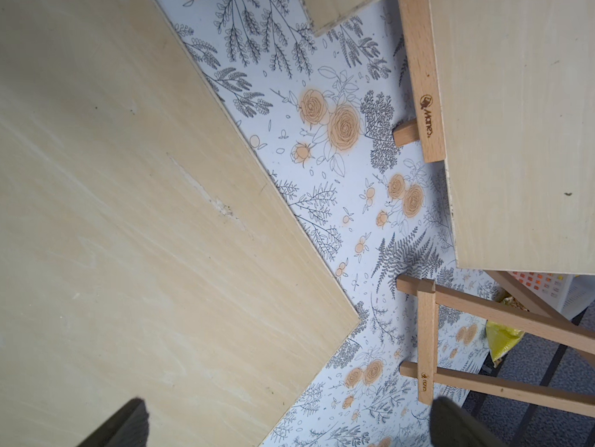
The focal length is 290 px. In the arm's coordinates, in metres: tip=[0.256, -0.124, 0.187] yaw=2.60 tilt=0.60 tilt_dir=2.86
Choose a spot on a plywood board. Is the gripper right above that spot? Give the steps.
Plywood board: at (96, 262)
Spot straight below the gripper: (166, 254)
Offset right in the picture ≈ -0.046 m
Offset up in the picture ≈ 0.004 m
Picture right, in the arm's axes = (cos(yaw), sin(yaw)) = (cos(2.60), sin(2.60)) = (-0.857, 0.516)
Picture up, in the arm's axes = (-sin(yaw), cos(yaw)) = (-0.516, -0.857)
Move = offset right × picture right + offset up × picture up = -0.046 × (-0.857, 0.516) + 0.004 × (-0.516, -0.857) = (0.037, -0.027) m
Target = tip + move = (0.256, -0.124) + (0.037, -0.027) = (0.293, -0.151) m
Distance to move = √(0.037² + (-0.027)²) = 0.046 m
Lined up (within 0.02 m)? 0.046 ≥ 0.02, so no
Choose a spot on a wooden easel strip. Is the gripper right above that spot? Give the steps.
Wooden easel strip: at (420, 34)
Spot straight below the gripper: (166, 254)
Offset right in the picture ≈ 0.202 m
Offset up in the picture ≈ 0.154 m
Picture right, in the arm's axes = (cos(yaw), sin(yaw)) = (cos(2.60), sin(2.60)) = (-0.857, 0.516)
Picture up, in the arm's axes = (-sin(yaw), cos(yaw)) = (-0.516, -0.857)
Move = offset right × picture right + offset up × picture up = 0.202 × (-0.857, 0.516) + 0.154 × (-0.516, -0.857) = (-0.253, -0.028) m
Target = tip + move = (0.256, -0.124) + (-0.253, -0.028) = (0.003, -0.152) m
Distance to move = √((-0.253)² + (-0.028)²) = 0.255 m
Lined up (within 0.02 m)? 0.255 ≥ 0.02, so no
